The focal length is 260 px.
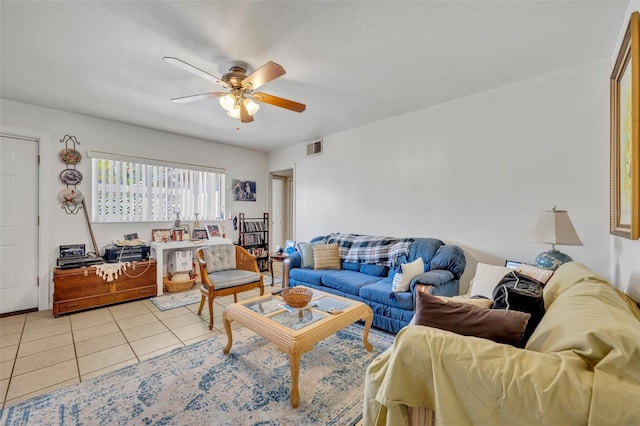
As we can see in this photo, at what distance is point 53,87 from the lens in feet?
9.24

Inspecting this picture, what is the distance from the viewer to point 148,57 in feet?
7.39

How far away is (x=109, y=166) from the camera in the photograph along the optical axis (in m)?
3.85

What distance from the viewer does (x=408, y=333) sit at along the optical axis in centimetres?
94

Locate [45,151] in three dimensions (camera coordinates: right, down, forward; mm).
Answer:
(-3507, -786, 3367)

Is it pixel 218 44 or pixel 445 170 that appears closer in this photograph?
pixel 218 44

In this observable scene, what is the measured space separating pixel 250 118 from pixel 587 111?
315cm

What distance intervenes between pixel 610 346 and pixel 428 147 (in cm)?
302

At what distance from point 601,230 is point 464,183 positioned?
1.23 meters

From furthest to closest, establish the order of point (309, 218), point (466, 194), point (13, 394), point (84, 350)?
point (309, 218) → point (466, 194) → point (84, 350) → point (13, 394)

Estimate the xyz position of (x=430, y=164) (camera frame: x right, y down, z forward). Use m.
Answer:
(1.43, -0.63, 3.41)

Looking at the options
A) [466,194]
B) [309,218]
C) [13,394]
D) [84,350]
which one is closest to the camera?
[13,394]

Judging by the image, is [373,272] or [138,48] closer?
[138,48]

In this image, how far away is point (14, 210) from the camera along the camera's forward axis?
3.22 m

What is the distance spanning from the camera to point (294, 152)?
17.3ft

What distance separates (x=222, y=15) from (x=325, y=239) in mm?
3097

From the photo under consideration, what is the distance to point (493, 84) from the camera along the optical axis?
9.16 feet

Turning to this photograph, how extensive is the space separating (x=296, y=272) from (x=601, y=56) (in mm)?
3811

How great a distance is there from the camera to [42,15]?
1793mm

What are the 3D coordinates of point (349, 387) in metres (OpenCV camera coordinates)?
(0.21, 1.22, 1.84)

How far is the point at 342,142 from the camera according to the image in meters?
4.41

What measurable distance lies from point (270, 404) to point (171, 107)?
341 cm

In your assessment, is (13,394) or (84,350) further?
(84,350)
